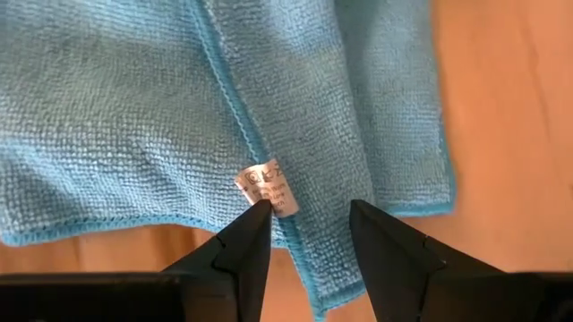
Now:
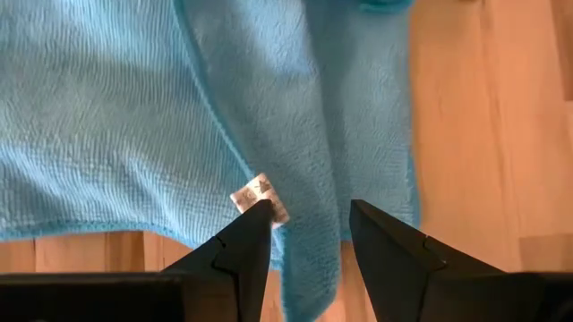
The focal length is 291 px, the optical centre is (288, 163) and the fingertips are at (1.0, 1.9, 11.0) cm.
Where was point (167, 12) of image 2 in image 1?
out of view
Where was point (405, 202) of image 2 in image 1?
[440, 173]
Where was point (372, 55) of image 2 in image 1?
[394, 17]
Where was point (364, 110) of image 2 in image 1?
[391, 78]
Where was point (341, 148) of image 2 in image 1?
[369, 119]
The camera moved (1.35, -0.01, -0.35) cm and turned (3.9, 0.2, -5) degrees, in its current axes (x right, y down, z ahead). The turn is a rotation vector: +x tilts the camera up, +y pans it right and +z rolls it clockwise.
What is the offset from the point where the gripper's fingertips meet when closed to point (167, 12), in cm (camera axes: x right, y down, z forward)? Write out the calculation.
Same point in image 1: out of view, so can't triangulate
Depth by eye ≈ 13.2 cm
Right of the camera = (x - centre x) × depth / focal length = (167 - 288) × 13.2 / 291 = -5.5 cm
Down from the camera = (y - centre y) × depth / focal length = (12 - 163) × 13.2 / 291 = -6.8 cm
From the fingertips = (right, down, depth) - fingertips = (-5.5, -6.8, 13.2) - (1.0, 1.9, 11.0) = (-6.5, -8.7, 2.2) cm
Between the fingers? no
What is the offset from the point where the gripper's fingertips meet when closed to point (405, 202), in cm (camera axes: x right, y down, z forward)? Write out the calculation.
Same point in image 1: (440, 173)
Lens distortion: small
Without the rotation = (440, 173) rotated by (-3.9, -0.2, 5) degrees = (437, 206)
Disparity in x = 437 - 405 = 32 px
Pixels from centre = 437 - 288 = 149 px
Depth = (focal length × move right - pixels from centre × move ahead) / disparity = (291 × 1.35 - 149 × (-0.35)) / 32 = (392.85 - (-52.15)) / 32 = 445 / 32 = 13.9 cm
Right of the camera = (x - centre x) × depth / focal length = (405 - 288) × 13.9 / 291 = 5.6 cm
Down from the camera = (y - centre y) × depth / focal length = (202 - 163) × 13.9 / 291 = 1.9 cm
From the fingertips = (right, down, depth) - fingertips = (5.6, 1.9, 13.9) - (1.0, 1.9, 11.0) = (4.6, 0.0, 2.9) cm
Between the fingers? no
